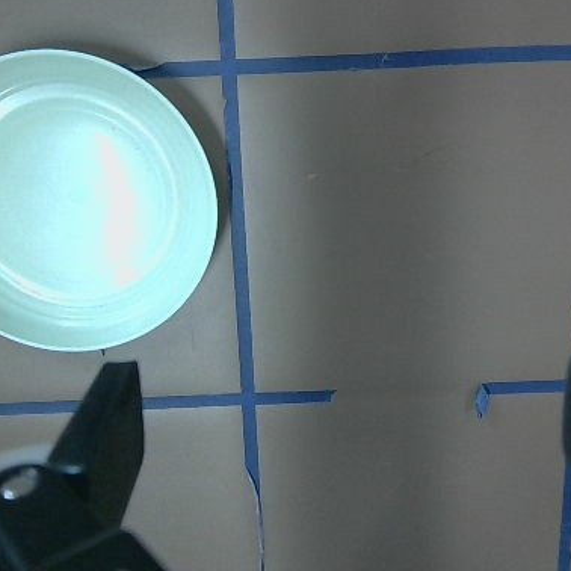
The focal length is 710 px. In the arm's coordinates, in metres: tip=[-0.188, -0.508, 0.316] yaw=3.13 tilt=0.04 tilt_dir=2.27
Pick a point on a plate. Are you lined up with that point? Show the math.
Plate: at (62, 201)
Going straight down, the gripper lands at: (317, 155)
Offset right in the picture ≈ -0.168 m
Offset up in the picture ≈ -0.027 m
Picture right, in the arm's axes = (cos(yaw), sin(yaw)) = (cos(3.13), sin(3.13)) = (-1.000, 0.012)
Picture up, in the arm's axes = (-sin(yaw), cos(yaw)) = (-0.012, -1.000)
Move = offset right × picture right + offset up × picture up = -0.168 × (-1.000, 0.012) + (-0.027) × (-0.012, -1.000) = (0.168, 0.025) m
Goal = tip + move = (-0.188, -0.508) + (0.168, 0.025) = (-0.020, -0.483) m
Distance to move = √(0.168² + 0.025²) = 0.170 m
Lined up (within 0.02 m)? 0.170 ≥ 0.02, so no
